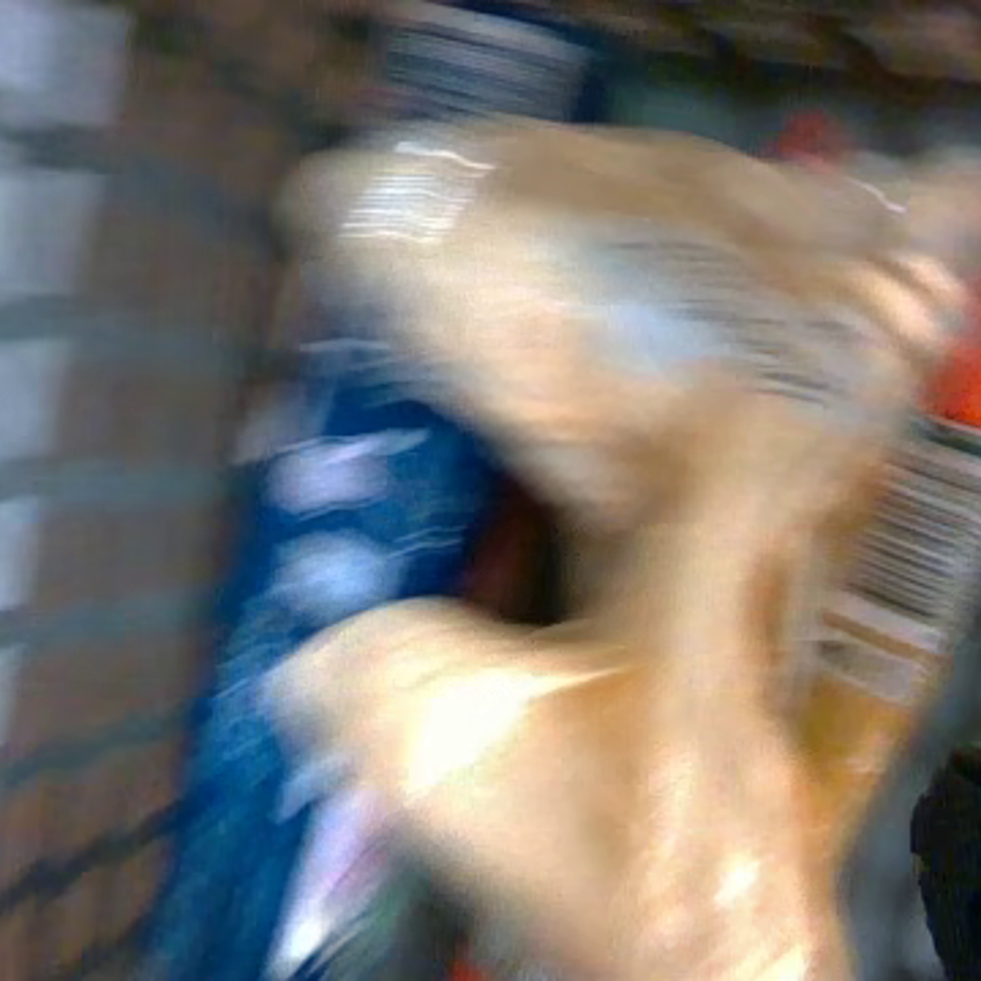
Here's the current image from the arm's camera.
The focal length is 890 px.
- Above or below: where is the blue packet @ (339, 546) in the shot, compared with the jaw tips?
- above
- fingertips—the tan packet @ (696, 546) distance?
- approximately 3.7 inches
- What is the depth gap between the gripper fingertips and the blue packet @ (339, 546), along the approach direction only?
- approximately 4.3 inches
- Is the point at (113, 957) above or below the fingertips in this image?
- below
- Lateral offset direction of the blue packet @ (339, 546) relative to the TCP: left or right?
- left
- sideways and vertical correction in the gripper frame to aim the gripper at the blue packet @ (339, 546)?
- left 1.2 inches, down 1.2 inches
